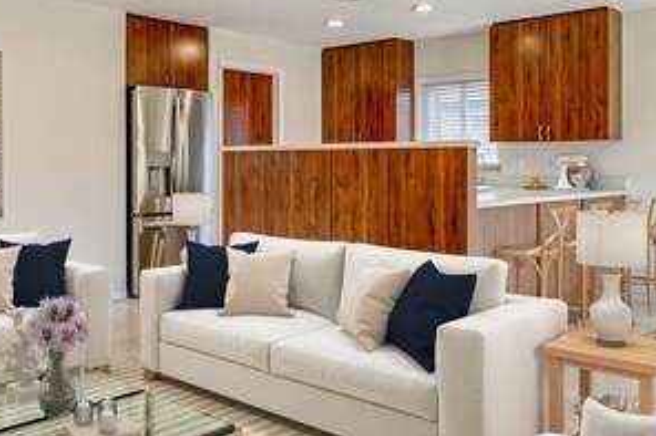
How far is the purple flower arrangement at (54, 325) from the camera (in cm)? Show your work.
Edge pixels: (20, 327), (89, 327)
Physical size ≈ 25.2 cm
Apparent size = 89 - 20 = 69 px
Focal length ≈ 690 px
Depth = focal length · physical size / apparent size = 690 · 25.2 / 69 = 252.0 cm
